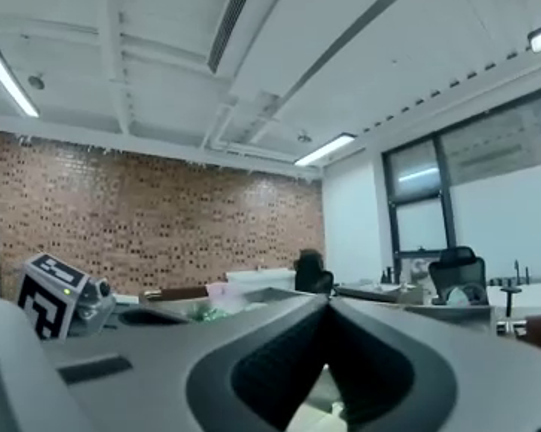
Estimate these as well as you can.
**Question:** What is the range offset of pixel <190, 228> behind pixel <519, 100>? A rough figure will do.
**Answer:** 2.3 m

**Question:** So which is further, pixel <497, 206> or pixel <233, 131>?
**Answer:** pixel <233, 131>

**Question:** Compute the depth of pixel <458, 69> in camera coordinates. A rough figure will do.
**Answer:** 1.6 m

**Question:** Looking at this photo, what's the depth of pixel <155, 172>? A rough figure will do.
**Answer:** 3.5 m

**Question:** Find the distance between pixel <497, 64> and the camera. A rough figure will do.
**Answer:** 1.3 m

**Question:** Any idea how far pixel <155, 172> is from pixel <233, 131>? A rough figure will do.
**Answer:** 1.4 m

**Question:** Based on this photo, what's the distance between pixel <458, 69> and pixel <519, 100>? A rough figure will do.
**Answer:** 0.9 m

